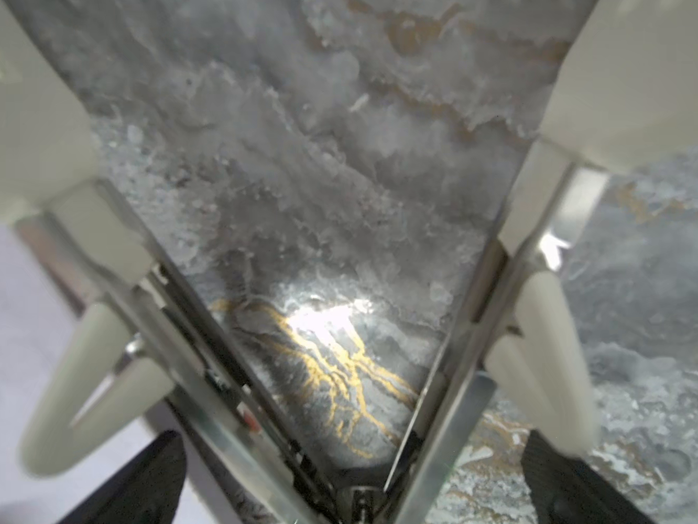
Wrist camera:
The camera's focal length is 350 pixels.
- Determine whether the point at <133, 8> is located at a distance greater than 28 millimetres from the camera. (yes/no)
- Yes
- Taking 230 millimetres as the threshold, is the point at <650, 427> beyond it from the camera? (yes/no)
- No
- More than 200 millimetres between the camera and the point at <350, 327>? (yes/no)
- No
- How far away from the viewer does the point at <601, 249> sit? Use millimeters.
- 82 millimetres
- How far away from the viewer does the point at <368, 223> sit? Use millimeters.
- 84 millimetres
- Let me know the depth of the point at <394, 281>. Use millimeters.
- 90 millimetres
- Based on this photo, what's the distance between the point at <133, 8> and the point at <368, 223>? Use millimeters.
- 62 millimetres
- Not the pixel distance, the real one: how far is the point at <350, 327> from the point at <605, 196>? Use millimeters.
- 68 millimetres
